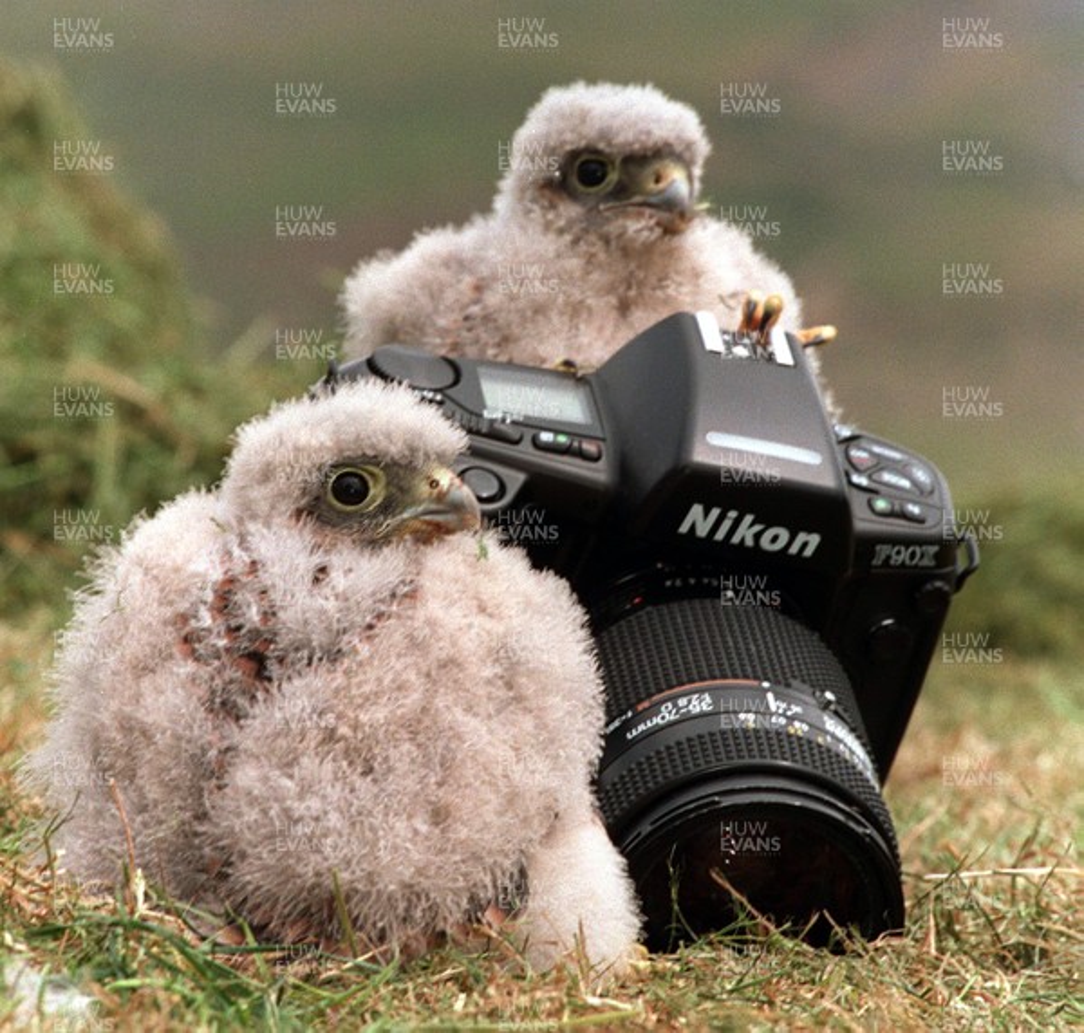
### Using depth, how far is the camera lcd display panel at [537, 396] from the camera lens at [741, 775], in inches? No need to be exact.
Just about 4 inches.

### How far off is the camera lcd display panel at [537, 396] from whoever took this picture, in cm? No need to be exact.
Roughly 57 centimeters from the viewpoint.

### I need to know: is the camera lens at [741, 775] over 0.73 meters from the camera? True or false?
false

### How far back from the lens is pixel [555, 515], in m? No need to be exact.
Depth: 0.56 meters.

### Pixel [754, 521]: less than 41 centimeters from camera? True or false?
false

